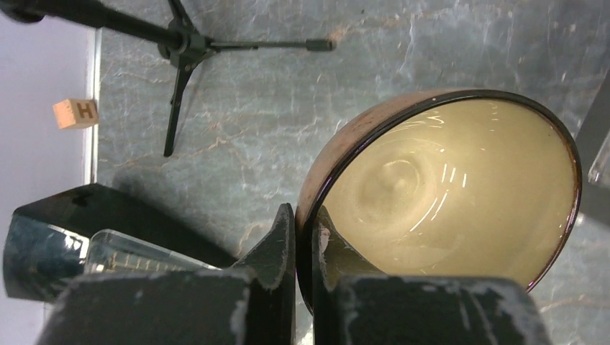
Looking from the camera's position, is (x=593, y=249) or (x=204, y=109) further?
(x=204, y=109)

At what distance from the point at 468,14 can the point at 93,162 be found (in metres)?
0.43

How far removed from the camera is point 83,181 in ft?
1.30

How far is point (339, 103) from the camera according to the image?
0.894ft

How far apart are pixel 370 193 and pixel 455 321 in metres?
0.15

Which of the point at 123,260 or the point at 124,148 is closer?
the point at 123,260

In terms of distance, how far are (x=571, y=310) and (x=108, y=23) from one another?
0.39m

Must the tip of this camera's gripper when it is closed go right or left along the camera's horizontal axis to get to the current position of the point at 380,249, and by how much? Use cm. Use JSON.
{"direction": "right", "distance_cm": 4.3}

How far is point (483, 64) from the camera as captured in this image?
234 millimetres

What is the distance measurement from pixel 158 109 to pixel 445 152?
295 millimetres

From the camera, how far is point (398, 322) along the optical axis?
1.20 inches

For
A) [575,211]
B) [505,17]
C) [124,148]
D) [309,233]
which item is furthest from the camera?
[124,148]

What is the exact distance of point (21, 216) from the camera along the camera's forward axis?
0.26m

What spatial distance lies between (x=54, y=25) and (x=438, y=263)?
457 millimetres

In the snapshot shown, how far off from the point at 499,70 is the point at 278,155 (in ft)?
0.64

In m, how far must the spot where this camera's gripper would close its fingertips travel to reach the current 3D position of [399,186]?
0.06

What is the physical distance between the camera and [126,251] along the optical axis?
28.4 cm

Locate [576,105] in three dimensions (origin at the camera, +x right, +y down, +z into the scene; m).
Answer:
(0.191, -0.049, 0.220)

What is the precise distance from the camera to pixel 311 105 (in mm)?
280

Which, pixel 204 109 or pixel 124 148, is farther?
pixel 124 148

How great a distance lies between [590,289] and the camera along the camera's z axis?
0.771ft

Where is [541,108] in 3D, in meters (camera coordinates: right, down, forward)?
(0.088, -0.025, 0.118)

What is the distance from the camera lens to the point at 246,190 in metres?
0.32

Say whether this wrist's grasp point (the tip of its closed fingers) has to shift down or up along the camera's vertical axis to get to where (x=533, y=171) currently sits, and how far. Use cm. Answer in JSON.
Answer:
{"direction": "up", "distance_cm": 2.0}

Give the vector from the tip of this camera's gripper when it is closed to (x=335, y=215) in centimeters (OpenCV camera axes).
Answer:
(1.6, 0.5, 2.4)

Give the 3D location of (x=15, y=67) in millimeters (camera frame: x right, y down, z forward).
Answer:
(-314, -113, 329)

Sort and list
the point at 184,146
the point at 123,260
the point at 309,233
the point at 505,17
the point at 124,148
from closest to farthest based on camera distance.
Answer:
the point at 309,233 < the point at 505,17 < the point at 123,260 < the point at 184,146 < the point at 124,148
